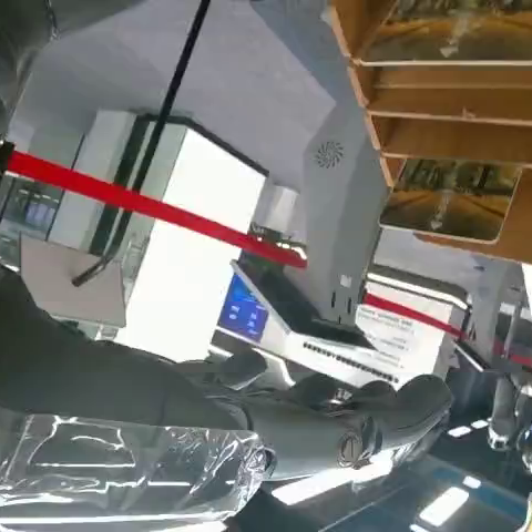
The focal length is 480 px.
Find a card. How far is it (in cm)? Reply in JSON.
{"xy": [452, 198], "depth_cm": 18.1}
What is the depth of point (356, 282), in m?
1.437
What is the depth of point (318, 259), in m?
1.357
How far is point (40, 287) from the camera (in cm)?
109.5
